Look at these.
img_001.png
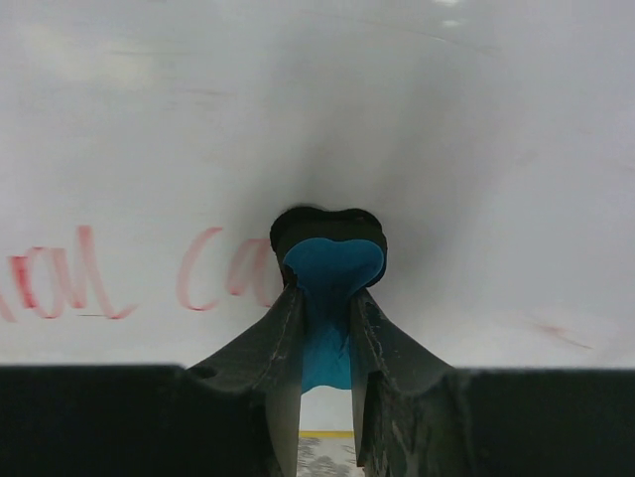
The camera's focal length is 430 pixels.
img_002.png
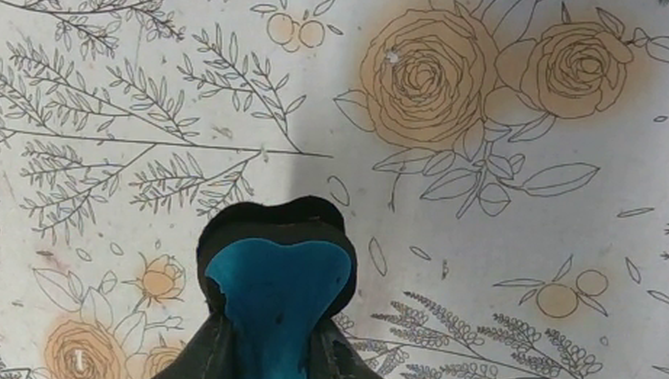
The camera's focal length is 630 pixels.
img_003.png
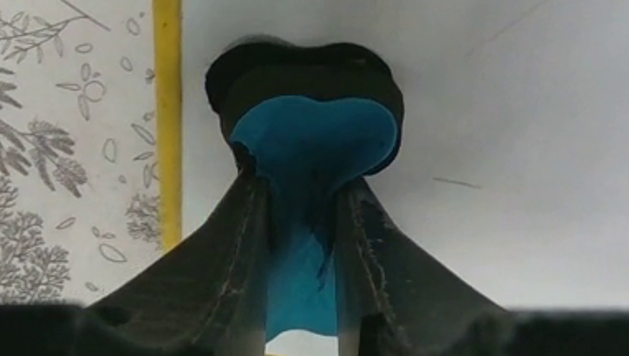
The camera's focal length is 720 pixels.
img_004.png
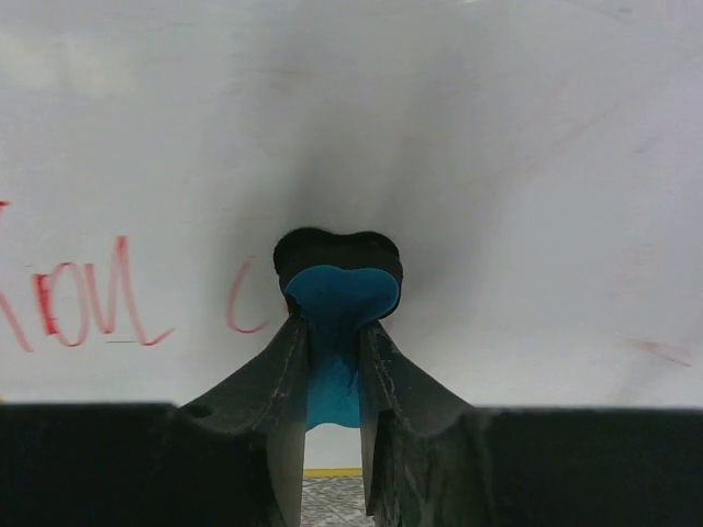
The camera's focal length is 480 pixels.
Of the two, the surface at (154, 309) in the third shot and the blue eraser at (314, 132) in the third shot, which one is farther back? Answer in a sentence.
Measured from the camera, the farther of the surface at (154, 309) in the third shot and the blue eraser at (314, 132) in the third shot is the blue eraser at (314, 132) in the third shot.

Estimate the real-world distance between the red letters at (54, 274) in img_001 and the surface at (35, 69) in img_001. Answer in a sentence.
The estimated distance from the surface at (35, 69) in img_001 to the red letters at (54, 274) in img_001 is 3.3 inches.

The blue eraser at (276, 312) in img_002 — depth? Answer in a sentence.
The blue eraser at (276, 312) in img_002 has a depth from the camera of 5.1 inches.

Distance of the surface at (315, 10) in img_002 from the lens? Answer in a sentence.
The camera is separated from the surface at (315, 10) in img_002 by 7.9 inches.

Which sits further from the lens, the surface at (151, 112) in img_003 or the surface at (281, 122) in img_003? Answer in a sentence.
Ranking the surface at (281, 122) in img_003 and the surface at (151, 112) in img_003 by depth, the farther comes out as the surface at (151, 112) in img_003.

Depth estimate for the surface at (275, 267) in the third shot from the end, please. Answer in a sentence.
Seen from the camera, the surface at (275, 267) in the third shot from the end lies at a depth of 5.1 inches.

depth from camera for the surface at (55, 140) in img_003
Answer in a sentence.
The distance between the lens and the surface at (55, 140) in img_003 is 10.6 inches.

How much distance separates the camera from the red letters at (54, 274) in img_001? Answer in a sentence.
The z-distance from the camera to the red letters at (54, 274) in img_001 is 6.9 inches.

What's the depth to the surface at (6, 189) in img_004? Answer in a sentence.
Seen from the camera, the surface at (6, 189) in img_004 lies at a depth of 5.3 inches.

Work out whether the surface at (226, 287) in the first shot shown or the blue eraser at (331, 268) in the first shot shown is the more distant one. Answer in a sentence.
Given the surface at (226, 287) in the first shot shown and the blue eraser at (331, 268) in the first shot shown, the farther one from the lens is the surface at (226, 287) in the first shot shown.

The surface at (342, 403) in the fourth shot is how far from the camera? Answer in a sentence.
The depth of the surface at (342, 403) in the fourth shot is 5.6 inches.

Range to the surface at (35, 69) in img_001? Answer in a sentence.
The z-distance from the camera to the surface at (35, 69) in img_001 is 4.9 inches.

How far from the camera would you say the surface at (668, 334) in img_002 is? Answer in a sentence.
Seen from the camera, the surface at (668, 334) in img_002 lies at a depth of 7.4 inches.

